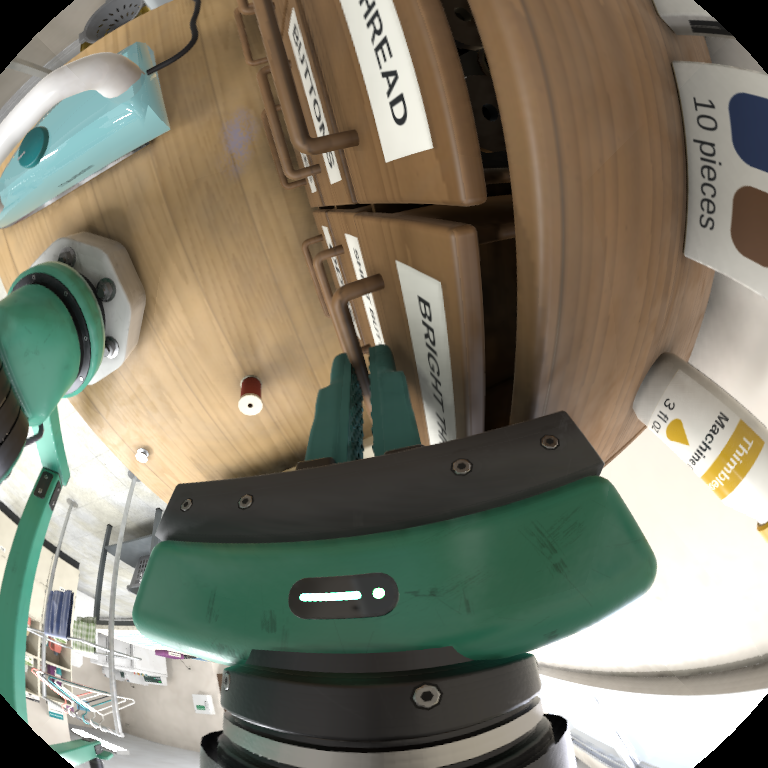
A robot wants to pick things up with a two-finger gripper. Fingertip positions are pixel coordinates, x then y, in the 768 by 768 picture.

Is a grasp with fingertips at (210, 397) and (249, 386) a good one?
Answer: No

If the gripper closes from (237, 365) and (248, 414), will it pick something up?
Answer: Yes

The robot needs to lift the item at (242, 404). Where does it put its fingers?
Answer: [[231, 389], [270, 391]]

